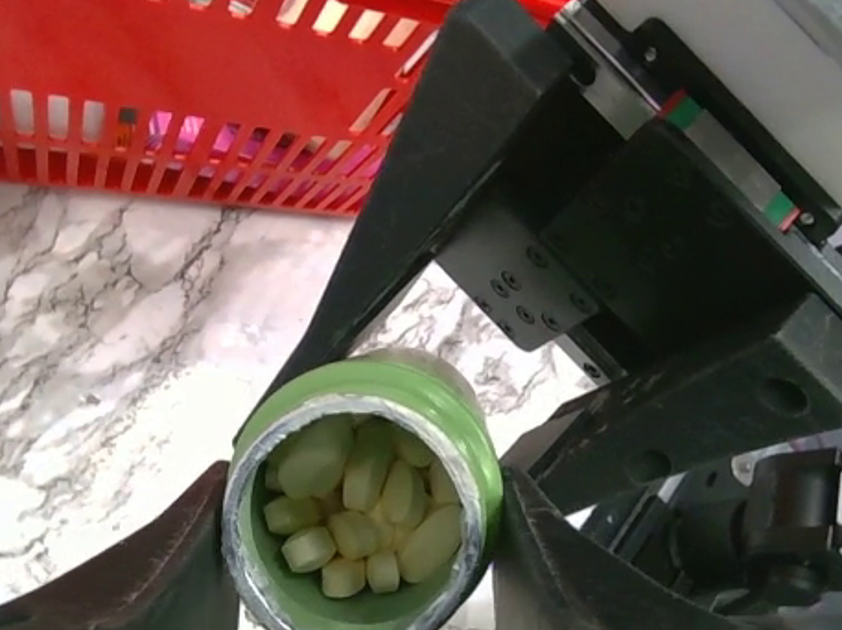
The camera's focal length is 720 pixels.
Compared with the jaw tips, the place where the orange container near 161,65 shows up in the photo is higher.
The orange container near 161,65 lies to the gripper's left.
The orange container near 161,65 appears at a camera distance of 30 cm.
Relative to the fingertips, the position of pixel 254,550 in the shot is lower.
